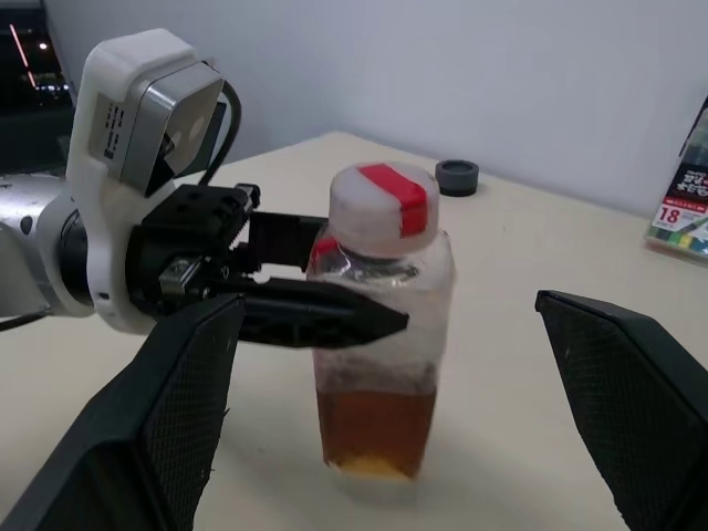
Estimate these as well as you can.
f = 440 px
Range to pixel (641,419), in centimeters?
The depth is 6.8 centimeters.
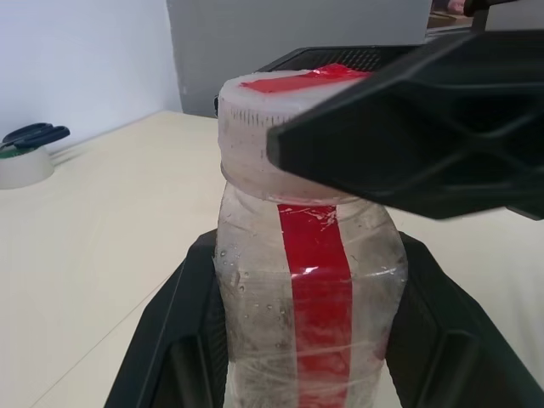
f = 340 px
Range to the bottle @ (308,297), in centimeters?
The depth is 6.3 centimeters.
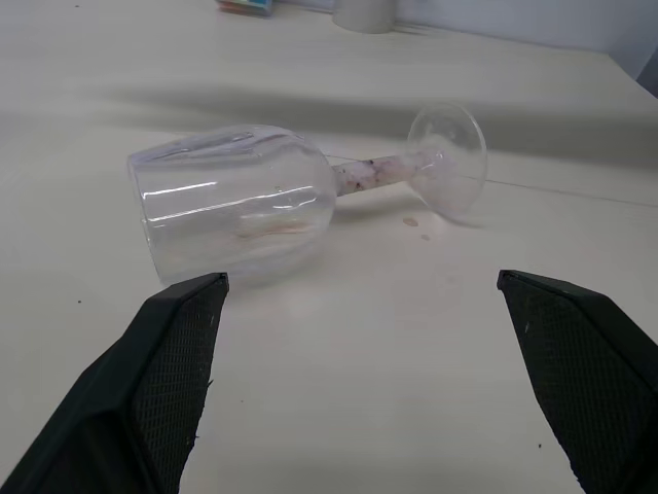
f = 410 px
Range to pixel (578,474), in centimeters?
The depth is 7.3 centimeters.
